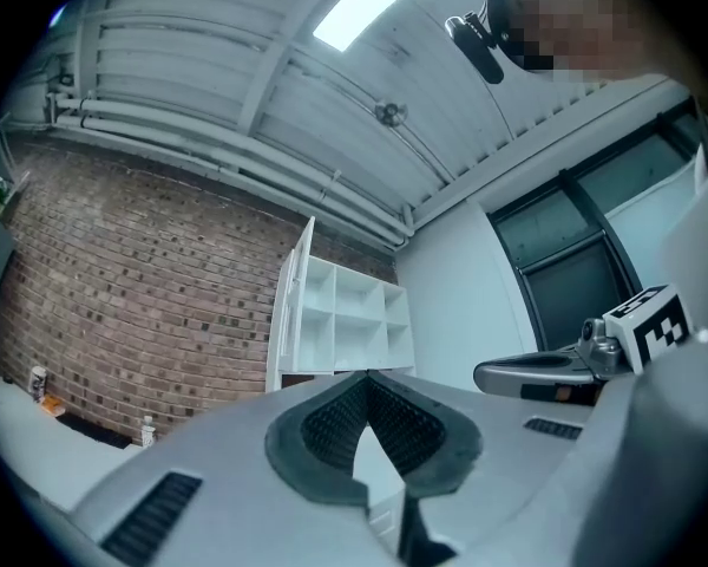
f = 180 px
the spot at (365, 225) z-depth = 1600 mm
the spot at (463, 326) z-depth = 1257 mm
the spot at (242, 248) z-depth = 1092 mm
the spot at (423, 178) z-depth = 1555 mm
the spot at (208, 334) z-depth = 800 mm
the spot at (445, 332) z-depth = 1368 mm
